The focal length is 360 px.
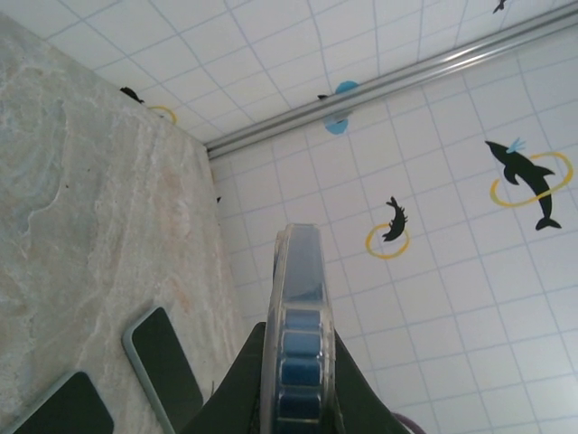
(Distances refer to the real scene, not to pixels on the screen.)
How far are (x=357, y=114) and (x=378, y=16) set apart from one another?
214 mm

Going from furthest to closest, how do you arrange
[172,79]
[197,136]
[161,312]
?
[197,136], [172,79], [161,312]

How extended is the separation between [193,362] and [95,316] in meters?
0.173

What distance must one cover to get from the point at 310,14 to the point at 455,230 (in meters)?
0.437

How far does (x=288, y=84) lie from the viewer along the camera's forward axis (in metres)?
0.632

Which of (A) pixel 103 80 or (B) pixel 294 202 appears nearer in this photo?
(A) pixel 103 80

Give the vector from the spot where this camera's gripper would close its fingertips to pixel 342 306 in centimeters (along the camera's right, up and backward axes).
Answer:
(10.4, -13.4, -58.3)

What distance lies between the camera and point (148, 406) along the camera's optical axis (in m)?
0.377

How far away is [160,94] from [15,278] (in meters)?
0.377

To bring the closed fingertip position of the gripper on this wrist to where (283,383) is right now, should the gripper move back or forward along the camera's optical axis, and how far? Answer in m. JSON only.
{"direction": "back", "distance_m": 0.029}

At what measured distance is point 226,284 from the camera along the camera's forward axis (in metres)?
0.636

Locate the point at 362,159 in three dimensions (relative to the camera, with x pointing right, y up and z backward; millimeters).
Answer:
(148, 117, -701)

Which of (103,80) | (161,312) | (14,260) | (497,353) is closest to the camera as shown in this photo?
(14,260)

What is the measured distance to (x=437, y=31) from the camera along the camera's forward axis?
0.587 m

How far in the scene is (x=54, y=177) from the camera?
347mm

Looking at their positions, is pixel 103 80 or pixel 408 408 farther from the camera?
pixel 408 408

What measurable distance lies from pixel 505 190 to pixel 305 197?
36.5cm

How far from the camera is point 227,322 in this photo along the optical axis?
59.6cm

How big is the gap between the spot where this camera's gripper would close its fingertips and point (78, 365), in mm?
305

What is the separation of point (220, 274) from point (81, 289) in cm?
29.7

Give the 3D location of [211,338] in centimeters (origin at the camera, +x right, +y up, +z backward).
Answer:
(-11.6, -18.2, -53.7)

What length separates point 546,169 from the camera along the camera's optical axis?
611 millimetres

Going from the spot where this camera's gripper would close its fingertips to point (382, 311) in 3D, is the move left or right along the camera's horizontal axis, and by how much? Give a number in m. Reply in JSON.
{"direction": "right", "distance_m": 0.175}

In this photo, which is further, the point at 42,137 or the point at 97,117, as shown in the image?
the point at 97,117

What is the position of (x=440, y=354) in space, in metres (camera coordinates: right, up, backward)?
(0.270, -0.241, -0.624)

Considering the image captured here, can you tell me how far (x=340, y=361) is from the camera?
0.070 m

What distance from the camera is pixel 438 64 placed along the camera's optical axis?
65.7 centimetres
